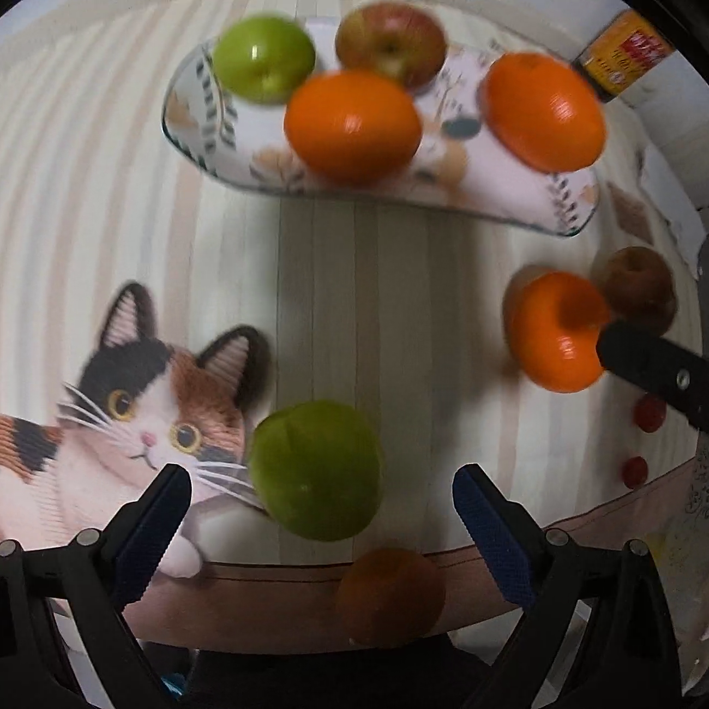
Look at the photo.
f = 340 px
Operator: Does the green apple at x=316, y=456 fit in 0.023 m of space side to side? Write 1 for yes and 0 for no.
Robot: 0
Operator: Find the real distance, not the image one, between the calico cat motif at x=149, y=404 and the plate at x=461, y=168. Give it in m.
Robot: Roughly 0.215 m.
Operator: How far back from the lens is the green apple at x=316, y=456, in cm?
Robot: Roughly 11.3 cm.
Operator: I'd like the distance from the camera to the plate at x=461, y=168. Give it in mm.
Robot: Roughly 157 mm.
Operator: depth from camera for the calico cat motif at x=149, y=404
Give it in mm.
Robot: Roughly 152 mm.
